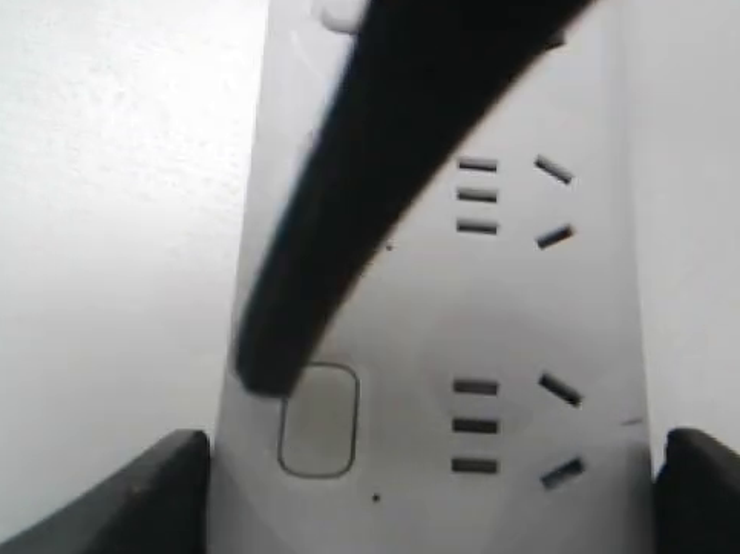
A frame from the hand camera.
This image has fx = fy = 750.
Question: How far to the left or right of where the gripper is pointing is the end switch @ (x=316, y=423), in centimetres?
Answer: 1.9 cm to the left.

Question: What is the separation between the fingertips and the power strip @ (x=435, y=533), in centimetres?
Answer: 0.9 cm.

